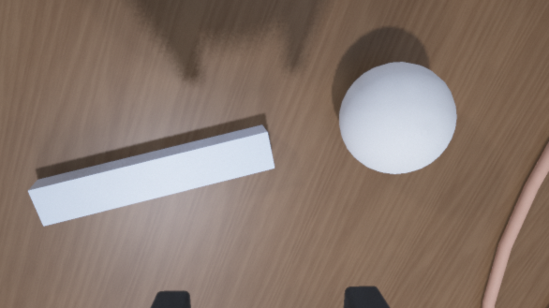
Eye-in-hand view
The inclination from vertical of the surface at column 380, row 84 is 26 degrees.
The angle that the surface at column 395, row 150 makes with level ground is 30 degrees.
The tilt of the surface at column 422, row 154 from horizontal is 26 degrees.
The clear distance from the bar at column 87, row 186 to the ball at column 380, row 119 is 28 millimeters.
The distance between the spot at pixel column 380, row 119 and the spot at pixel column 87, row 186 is 113 millimeters.
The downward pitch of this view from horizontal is 69 degrees.
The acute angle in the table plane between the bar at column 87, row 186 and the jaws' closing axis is 11 degrees.
